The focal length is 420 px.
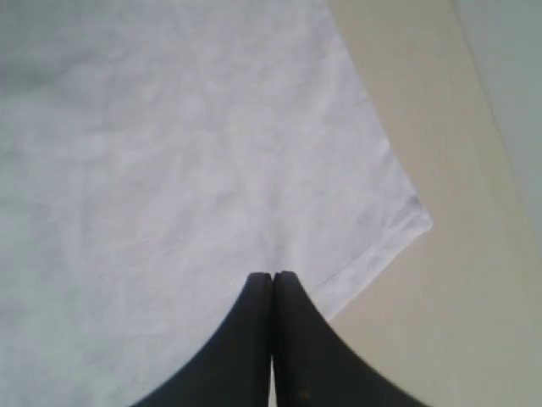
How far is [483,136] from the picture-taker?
0.394 m

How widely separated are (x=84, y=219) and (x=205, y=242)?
6.1cm

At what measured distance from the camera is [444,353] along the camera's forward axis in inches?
12.38

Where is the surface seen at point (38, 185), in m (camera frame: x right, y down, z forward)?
(-0.099, -0.001, 0.181)

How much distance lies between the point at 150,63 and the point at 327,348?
0.614ft

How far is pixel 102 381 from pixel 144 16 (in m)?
0.181

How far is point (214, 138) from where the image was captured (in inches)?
9.27

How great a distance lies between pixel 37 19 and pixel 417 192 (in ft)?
0.894

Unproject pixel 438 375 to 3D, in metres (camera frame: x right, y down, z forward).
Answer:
(0.123, 0.136, 0.307)

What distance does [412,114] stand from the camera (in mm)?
342

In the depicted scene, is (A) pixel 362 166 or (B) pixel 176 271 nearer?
(B) pixel 176 271

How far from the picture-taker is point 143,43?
0.222 metres

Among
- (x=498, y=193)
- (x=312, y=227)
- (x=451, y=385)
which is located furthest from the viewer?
(x=498, y=193)

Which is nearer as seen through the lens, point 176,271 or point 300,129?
point 176,271

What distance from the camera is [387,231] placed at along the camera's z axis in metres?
0.301

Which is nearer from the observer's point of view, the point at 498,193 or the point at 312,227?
the point at 312,227

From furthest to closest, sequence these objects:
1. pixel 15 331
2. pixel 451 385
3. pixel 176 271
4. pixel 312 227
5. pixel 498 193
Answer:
pixel 498 193
pixel 451 385
pixel 312 227
pixel 176 271
pixel 15 331

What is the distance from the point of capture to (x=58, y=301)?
0.178 m

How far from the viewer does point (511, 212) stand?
39.7cm

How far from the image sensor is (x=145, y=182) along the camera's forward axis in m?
0.206

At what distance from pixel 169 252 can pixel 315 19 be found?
0.198 metres

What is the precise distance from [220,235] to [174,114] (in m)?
0.069

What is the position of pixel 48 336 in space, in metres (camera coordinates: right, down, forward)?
(-0.091, 0.061, 0.174)
